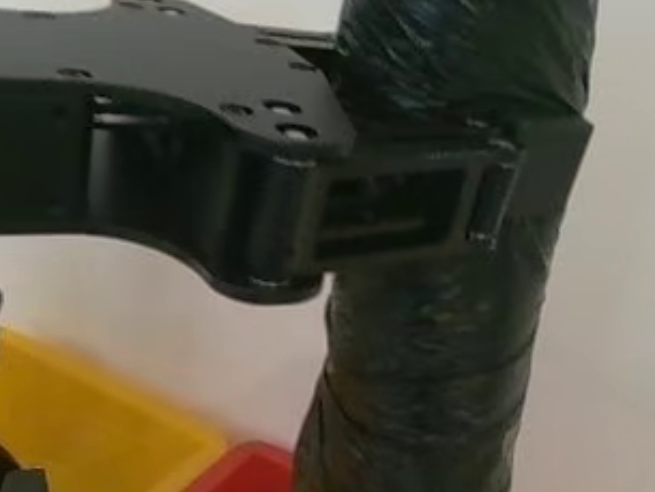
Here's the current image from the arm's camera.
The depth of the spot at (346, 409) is 183 mm.
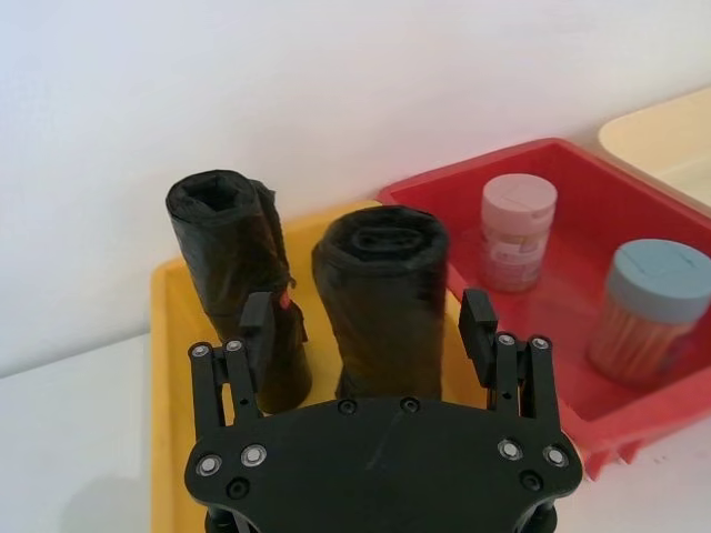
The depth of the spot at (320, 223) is 353 mm.
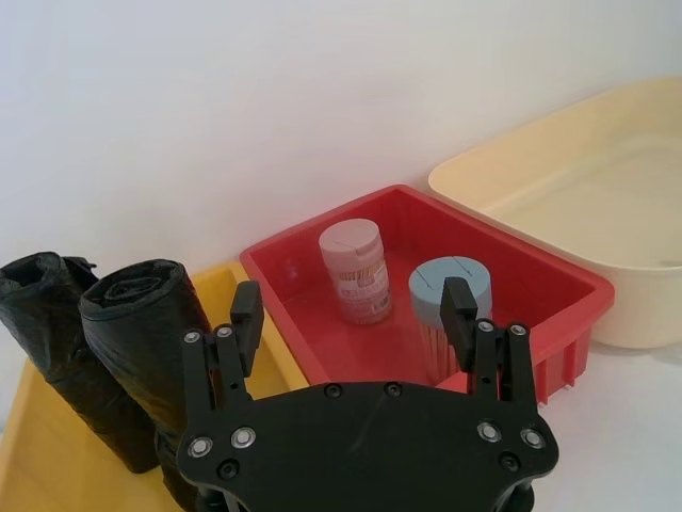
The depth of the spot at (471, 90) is 447 mm.
